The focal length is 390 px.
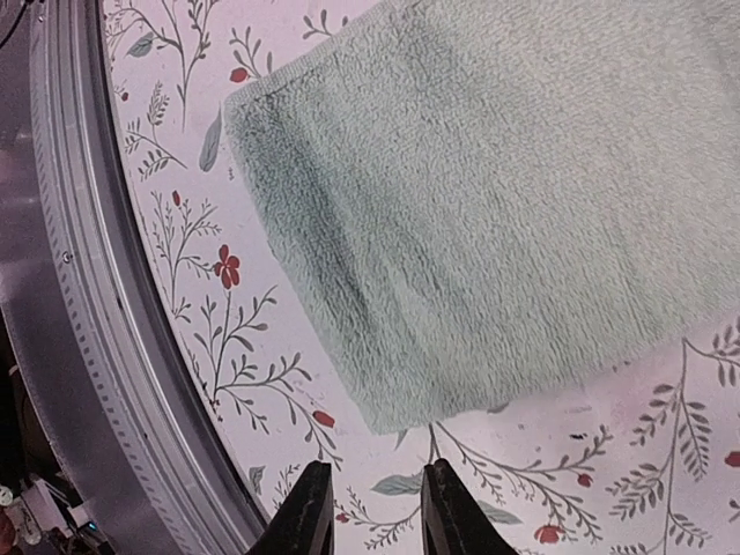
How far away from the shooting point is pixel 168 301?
0.20 metres

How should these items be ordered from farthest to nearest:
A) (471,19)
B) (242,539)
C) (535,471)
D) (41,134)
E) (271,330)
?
(41,134), (242,539), (271,330), (535,471), (471,19)

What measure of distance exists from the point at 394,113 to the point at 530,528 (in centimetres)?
16.3

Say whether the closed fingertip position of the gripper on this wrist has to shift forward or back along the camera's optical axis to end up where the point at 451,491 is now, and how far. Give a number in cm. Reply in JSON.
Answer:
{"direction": "back", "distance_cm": 1.9}

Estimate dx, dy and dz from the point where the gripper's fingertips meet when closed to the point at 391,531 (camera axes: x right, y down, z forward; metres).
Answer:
(0.008, 0.069, 0.066)

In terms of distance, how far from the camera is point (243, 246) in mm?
163

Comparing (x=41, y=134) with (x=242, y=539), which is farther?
(x=41, y=134)

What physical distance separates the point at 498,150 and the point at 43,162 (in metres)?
0.38

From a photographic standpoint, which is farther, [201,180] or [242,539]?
[242,539]

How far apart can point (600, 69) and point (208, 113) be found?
15.7cm

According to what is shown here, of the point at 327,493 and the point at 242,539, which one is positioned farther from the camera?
the point at 242,539

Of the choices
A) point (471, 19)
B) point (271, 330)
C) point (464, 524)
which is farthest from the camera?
point (271, 330)

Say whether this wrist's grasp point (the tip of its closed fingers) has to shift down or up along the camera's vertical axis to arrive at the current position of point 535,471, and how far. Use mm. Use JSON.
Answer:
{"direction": "down", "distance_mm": 19}

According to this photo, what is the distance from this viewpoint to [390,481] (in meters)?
0.15

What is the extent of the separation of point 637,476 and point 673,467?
0.55 inches

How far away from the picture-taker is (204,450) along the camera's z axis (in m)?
0.23

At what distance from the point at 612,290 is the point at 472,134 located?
0.06m

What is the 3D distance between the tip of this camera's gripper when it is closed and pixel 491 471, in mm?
62

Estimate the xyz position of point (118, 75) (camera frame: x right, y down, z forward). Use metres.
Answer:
(-0.161, -0.126, 0.192)

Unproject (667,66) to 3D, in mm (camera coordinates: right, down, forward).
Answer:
(77, -54, 73)

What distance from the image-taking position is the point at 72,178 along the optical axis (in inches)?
9.31

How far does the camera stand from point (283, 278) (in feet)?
0.51

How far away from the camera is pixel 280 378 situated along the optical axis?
16.8 cm

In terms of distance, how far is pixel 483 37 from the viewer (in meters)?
0.10

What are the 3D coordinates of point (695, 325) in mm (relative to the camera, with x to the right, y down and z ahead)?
(98, 15, 91)

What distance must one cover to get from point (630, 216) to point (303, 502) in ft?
0.35

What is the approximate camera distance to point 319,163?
0.13 meters
